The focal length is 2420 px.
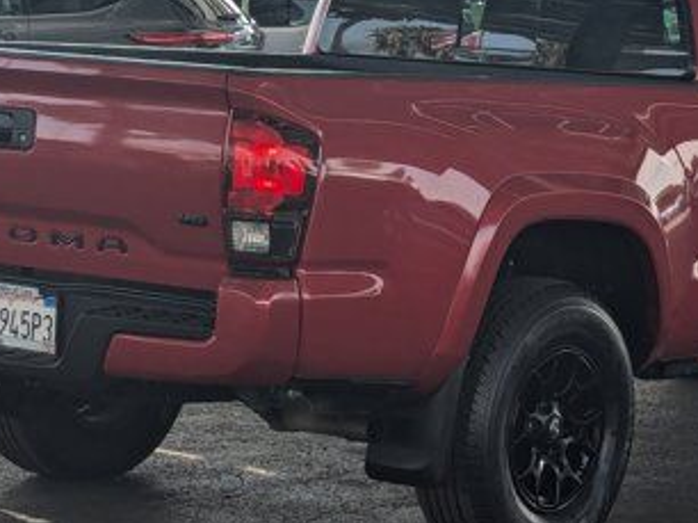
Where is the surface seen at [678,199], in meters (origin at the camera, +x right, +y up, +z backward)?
(0.99, 0.19, -7.26)

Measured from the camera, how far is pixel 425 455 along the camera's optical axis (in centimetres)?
665

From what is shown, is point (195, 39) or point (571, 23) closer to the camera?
point (571, 23)

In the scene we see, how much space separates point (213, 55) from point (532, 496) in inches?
69.9

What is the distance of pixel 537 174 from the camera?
6740mm

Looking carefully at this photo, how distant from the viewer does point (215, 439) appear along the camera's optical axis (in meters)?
8.98

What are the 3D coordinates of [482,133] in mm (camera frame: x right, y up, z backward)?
(365, 349, -6613)

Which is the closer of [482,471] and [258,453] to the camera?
[482,471]

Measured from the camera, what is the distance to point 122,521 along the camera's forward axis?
7.53 metres

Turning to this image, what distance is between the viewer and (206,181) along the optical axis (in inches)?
243

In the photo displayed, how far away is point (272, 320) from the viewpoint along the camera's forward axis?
6.16 m

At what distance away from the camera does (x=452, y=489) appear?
6.74 m

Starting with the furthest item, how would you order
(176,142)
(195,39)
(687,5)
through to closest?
(195,39)
(687,5)
(176,142)

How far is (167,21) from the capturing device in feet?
57.7

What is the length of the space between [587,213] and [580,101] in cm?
33

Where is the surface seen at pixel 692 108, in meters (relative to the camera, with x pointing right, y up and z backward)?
(1.05, 0.47, -7.36)

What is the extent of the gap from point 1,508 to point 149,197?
1757 mm

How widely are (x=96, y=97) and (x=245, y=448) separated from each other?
2644 mm

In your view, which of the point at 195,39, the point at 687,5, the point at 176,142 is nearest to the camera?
the point at 176,142

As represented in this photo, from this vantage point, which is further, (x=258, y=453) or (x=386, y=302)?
(x=258, y=453)

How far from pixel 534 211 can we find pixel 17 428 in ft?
6.96

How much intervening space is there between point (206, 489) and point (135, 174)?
197 centimetres

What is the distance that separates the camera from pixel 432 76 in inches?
261
